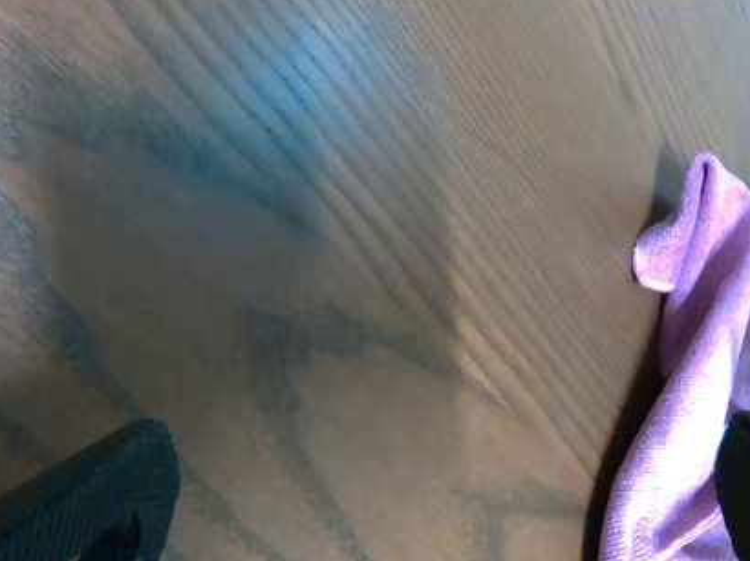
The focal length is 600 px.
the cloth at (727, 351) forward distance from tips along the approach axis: 161 millimeters
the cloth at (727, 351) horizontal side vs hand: right
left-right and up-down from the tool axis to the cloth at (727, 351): 141 millimeters to the right and 104 millimeters down
